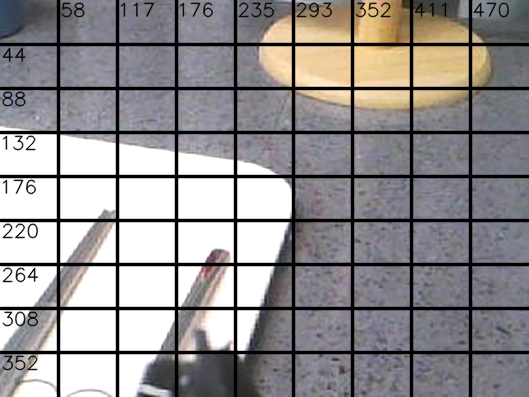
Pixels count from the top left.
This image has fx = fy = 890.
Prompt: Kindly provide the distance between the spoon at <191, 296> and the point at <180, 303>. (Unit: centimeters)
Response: About 0.6 cm

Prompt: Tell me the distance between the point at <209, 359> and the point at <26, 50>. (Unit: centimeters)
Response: About 51.3 cm

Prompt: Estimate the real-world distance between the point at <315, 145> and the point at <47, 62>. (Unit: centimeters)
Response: About 19.6 cm

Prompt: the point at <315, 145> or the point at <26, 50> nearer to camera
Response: The point at <315, 145>

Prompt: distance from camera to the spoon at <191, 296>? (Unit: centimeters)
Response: About 37.4 cm

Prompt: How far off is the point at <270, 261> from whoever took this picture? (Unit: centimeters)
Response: About 38.2 cm

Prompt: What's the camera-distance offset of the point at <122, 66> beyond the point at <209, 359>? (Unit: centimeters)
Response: About 46.2 cm

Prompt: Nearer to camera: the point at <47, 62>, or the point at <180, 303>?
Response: The point at <180, 303>

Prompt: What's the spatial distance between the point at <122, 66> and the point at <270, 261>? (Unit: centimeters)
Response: About 24.3 cm

